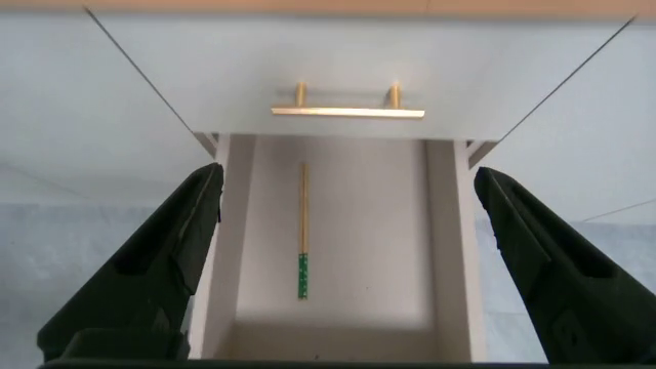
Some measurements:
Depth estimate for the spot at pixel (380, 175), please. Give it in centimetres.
59.9 cm or so.
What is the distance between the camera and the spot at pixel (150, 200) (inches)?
Estimated at 31.6 in.
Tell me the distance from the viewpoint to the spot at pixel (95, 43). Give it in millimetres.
282 mm from the camera.
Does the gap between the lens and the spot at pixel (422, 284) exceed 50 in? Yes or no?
No.
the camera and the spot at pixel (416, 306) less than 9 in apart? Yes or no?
No.
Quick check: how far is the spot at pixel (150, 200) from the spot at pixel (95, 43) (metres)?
roughly 0.591 m
